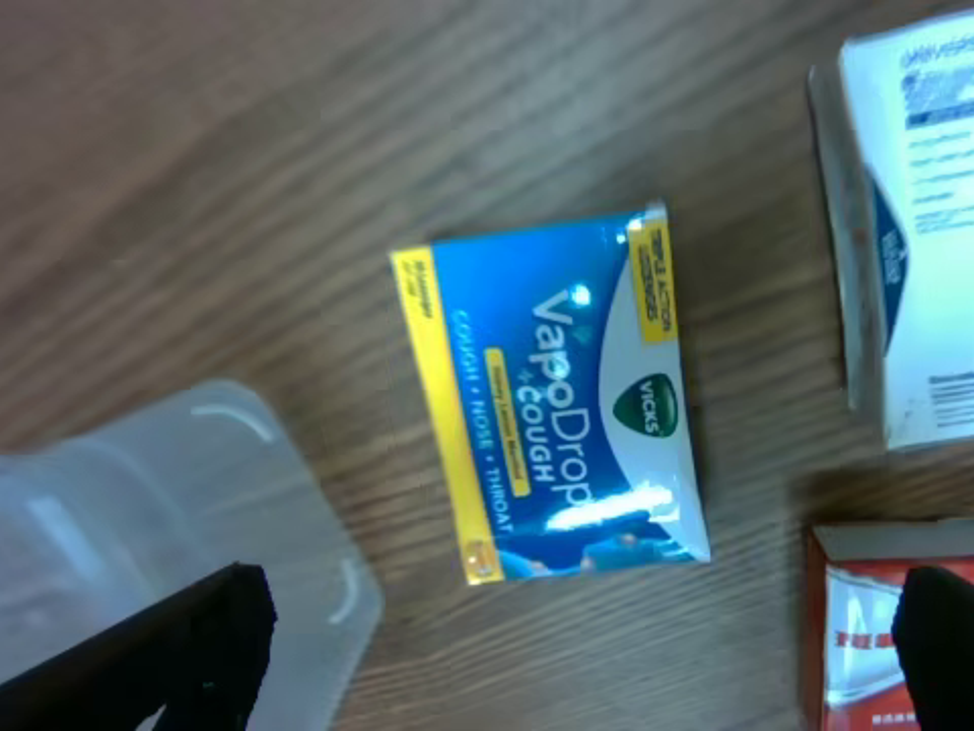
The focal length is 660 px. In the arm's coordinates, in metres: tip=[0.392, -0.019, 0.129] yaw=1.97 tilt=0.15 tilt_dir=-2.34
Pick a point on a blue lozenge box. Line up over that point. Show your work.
Blue lozenge box: at (542, 321)
Where the gripper would land: (597, 384)
Offset right in the picture ≈ -0.015 m
Offset up in the picture ≈ 0.017 m
Picture right, in the arm's axes = (cos(yaw), sin(yaw)) = (cos(1.97), sin(1.97)) = (-0.389, 0.921)
Picture up, in the arm's axes = (-sin(yaw), cos(yaw)) = (-0.921, -0.389)
Move = offset right * picture right + offset up * picture up = -0.015 * (-0.389, 0.921) + 0.017 * (-0.921, -0.389) = (-0.010, -0.020) m
Goal = tip + move = (0.392, -0.019) + (-0.010, -0.020) = (0.382, -0.039) m
Length of the move = sqrt((-0.010)^2 + (-0.020)^2) = 0.022 m
Lined up to begin with (within 0.02 m)? 0.022 >= 0.02, so no
